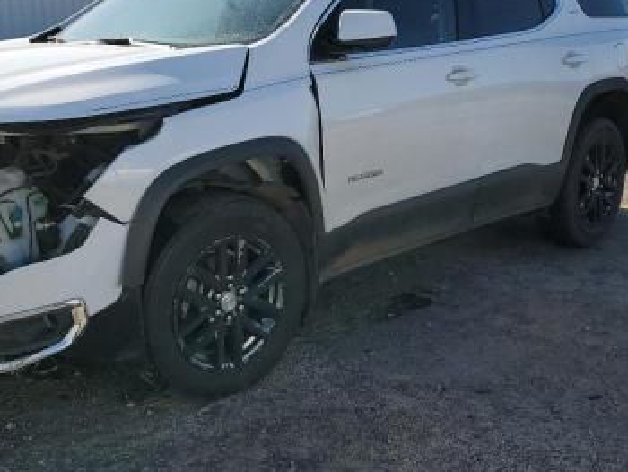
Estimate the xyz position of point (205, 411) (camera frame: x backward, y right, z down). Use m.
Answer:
(-3.75, -0.45, 0.72)

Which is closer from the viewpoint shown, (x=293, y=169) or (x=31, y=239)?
(x=31, y=239)

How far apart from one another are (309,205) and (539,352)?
136 cm

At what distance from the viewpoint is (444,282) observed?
542 cm

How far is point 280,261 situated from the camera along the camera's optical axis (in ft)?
12.7

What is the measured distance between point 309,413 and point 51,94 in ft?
5.36

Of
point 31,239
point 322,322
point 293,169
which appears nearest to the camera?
point 31,239

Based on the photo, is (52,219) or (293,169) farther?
(293,169)

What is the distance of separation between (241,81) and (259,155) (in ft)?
1.00

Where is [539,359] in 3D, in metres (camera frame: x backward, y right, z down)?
(-4.36, 1.05, 0.58)

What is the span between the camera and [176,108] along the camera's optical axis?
3428 millimetres

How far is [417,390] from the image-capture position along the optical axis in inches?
158

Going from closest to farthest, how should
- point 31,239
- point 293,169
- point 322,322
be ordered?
point 31,239 → point 293,169 → point 322,322

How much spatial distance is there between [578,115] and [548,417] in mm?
2471

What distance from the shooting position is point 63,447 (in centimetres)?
346

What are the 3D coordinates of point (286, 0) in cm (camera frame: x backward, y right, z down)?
(-413, -13, -106)

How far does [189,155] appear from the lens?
11.3ft

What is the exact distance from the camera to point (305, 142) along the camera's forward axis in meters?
3.89

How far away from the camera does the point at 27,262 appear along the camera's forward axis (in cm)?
326

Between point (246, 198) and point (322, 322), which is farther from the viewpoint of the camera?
point (322, 322)

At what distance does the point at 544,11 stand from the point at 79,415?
3515 mm

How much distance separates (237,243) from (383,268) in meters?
2.05

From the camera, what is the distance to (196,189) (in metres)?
3.68
